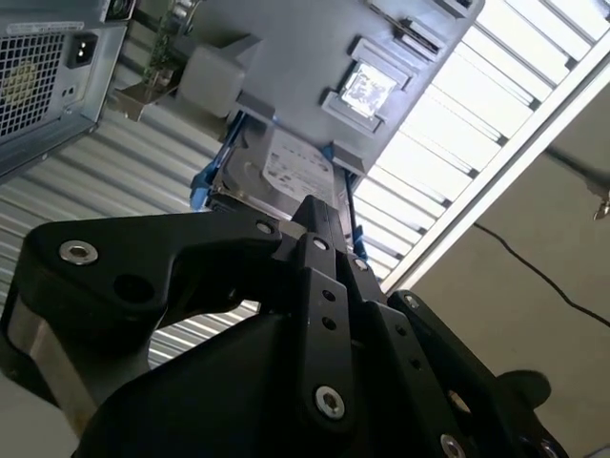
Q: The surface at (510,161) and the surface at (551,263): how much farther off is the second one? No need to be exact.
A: around 85cm
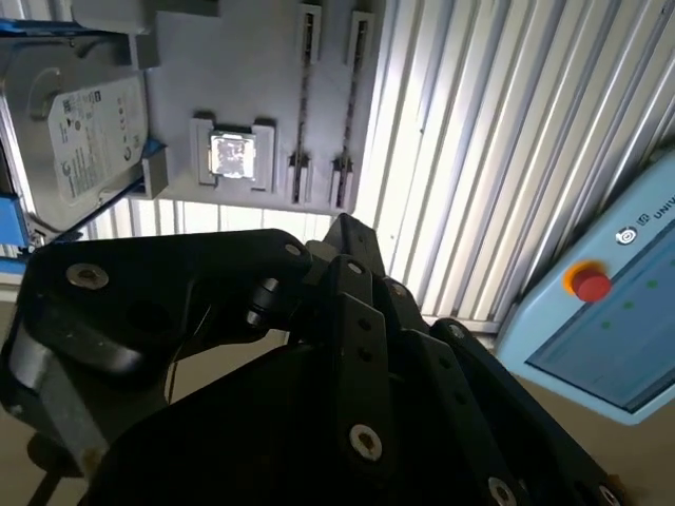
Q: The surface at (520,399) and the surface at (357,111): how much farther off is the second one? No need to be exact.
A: around 23cm
